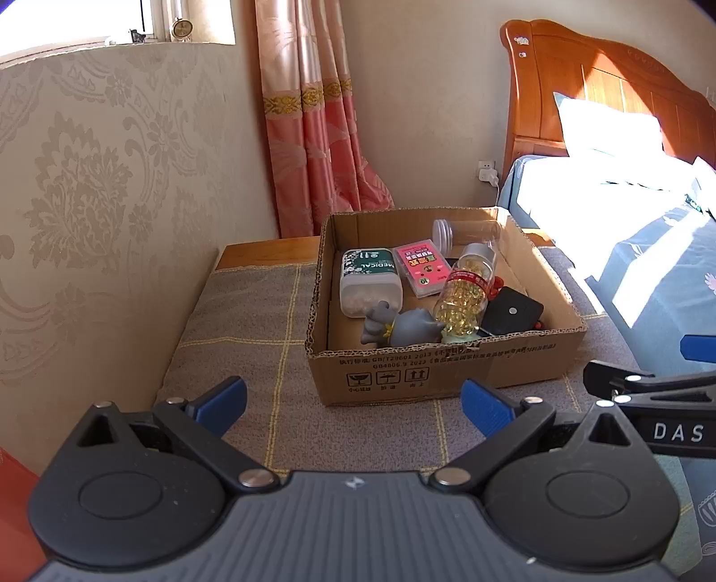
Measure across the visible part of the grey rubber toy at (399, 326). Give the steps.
Real size ≈ 7.0 cm
Endpoints: (364, 320), (441, 335)
Size in pixels = sqrt((441 - 364)^2 + (335 - 320)^2) = 78 px
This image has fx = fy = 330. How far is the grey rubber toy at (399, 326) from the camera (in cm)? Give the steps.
Depth = focal length * real size / size in pixels = 330 * 7.0 / 78 = 29.6 cm
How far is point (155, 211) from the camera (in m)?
0.339
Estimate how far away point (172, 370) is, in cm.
33.7
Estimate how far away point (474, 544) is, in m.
0.041
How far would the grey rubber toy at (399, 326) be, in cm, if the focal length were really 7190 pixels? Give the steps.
Depth = focal length * real size / size in pixels = 7190 * 7.0 / 78 = 645.3 cm
